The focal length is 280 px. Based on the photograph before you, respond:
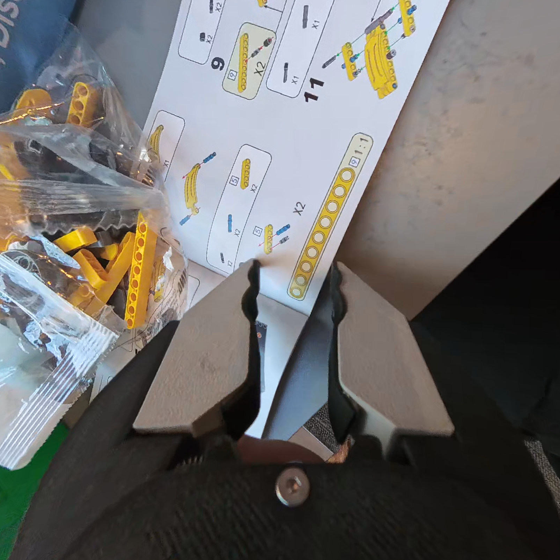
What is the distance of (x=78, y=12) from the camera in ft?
0.567

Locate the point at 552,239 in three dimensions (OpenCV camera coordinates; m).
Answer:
(0.223, -0.033, 0.220)

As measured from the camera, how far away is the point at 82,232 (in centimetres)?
15.5

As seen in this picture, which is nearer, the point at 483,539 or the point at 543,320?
the point at 483,539

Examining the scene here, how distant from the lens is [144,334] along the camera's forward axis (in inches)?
7.14

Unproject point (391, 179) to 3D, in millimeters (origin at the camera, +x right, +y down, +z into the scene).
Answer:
(56, -49, 139)

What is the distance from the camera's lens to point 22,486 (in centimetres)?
19.1

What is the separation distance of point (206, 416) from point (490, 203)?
0.148 meters

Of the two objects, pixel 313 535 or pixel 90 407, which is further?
pixel 90 407

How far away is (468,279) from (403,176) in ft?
0.515

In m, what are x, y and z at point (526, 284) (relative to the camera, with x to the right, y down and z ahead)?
(0.204, 0.004, 0.222)

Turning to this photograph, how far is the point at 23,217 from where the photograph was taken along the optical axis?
0.145 m

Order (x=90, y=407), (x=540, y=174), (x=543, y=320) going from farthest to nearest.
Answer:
(x=543, y=320), (x=540, y=174), (x=90, y=407)

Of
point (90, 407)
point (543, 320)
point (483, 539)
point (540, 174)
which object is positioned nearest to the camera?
point (483, 539)

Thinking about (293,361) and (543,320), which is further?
(543,320)

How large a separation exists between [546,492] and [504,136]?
0.137 metres

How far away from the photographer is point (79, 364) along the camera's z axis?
0.475 ft

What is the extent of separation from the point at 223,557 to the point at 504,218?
15.9cm

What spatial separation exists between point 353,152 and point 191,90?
93mm

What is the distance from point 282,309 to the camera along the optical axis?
15.7 cm

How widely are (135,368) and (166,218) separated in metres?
0.110

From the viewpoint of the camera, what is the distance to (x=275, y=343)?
0.490 feet

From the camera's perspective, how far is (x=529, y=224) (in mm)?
228
